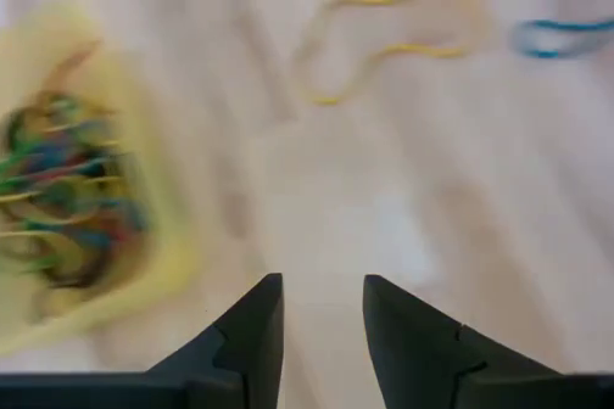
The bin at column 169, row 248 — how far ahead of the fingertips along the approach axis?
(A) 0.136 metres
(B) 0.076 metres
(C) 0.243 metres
A

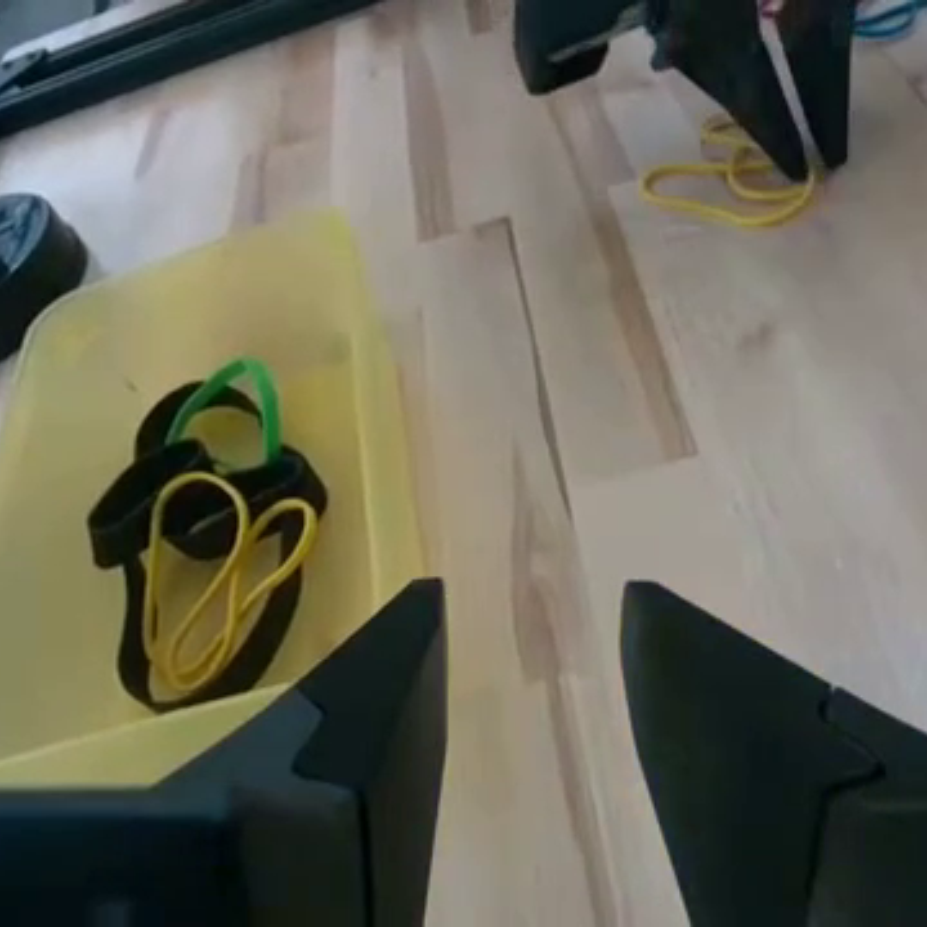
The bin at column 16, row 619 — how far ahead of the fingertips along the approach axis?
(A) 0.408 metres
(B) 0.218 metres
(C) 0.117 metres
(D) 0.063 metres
C

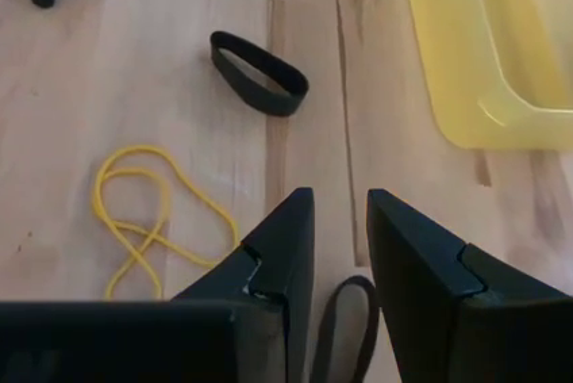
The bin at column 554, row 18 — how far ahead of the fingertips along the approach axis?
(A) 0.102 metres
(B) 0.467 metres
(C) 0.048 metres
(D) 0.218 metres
D

